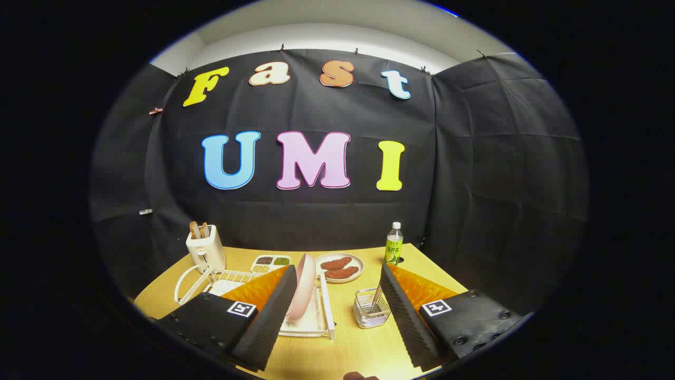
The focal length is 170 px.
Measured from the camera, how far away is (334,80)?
75.0 centimetres

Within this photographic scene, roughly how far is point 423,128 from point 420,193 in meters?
0.475

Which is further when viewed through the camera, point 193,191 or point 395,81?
point 395,81

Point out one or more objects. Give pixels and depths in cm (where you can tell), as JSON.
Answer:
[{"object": "white dish rack", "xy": [221, 278], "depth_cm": 44.3}, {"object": "divided tray", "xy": [270, 262], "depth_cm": 62.1}, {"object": "wooden table", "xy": [348, 348]}, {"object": "small wire basket", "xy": [371, 311]}]

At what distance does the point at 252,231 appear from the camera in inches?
30.77

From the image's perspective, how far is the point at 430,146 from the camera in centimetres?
95.1

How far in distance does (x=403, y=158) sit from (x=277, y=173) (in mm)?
682

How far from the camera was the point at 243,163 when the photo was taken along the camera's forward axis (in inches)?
28.54

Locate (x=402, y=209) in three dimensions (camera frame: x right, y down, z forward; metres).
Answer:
(0.353, 0.082, 0.962)

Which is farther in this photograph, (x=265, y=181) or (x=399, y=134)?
(x=399, y=134)

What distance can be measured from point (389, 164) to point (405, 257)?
21.90 inches

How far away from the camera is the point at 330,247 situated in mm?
883

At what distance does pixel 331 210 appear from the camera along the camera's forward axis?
86.1 centimetres

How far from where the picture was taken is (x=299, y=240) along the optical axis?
2.763 feet

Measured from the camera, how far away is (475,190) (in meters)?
0.743

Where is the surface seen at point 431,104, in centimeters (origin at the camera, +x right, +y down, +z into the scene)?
(61.5, -72.9, 91.1)

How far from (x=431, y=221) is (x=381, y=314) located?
0.884 metres
